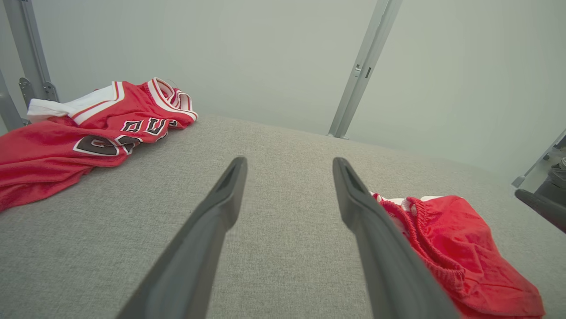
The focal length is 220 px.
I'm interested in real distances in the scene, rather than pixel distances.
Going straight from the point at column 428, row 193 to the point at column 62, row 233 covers 49.1 centimeters.
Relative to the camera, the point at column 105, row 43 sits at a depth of 62.3 centimeters.
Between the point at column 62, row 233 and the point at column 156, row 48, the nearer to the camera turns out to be the point at column 62, row 233.
